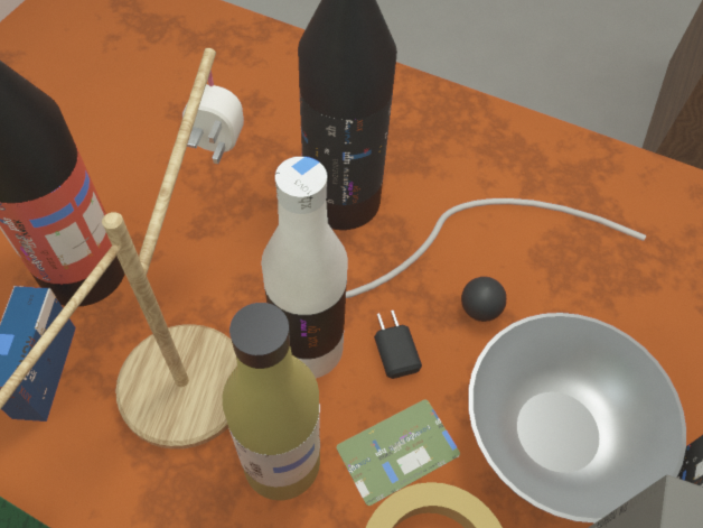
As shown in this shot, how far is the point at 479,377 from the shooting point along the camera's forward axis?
1.816 ft

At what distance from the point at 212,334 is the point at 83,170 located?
0.547 feet

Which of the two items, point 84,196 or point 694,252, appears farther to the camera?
point 694,252

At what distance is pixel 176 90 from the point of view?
0.766 metres

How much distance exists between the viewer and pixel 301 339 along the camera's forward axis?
529mm

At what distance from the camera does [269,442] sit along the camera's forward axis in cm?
42.3

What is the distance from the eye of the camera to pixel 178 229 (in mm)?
670

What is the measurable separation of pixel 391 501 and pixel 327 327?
0.136 metres

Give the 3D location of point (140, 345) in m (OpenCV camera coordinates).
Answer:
(-0.175, 0.068, 0.590)

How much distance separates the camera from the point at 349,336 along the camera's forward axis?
0.616 metres

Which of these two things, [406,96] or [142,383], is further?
[406,96]

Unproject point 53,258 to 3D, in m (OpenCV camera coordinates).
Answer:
(-0.233, -0.004, 0.557)

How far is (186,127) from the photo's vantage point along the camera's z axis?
0.464 meters

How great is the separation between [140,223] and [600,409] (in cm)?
44.6

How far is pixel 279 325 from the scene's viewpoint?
36.2cm

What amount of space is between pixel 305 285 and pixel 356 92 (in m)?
0.156

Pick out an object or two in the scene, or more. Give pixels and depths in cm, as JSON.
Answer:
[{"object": "plug", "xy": [397, 350], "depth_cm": 59.3}, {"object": "bottle", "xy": [307, 267], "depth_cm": 46.0}, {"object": "charger", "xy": [216, 122], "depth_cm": 49.3}]

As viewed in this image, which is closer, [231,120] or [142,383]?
[231,120]
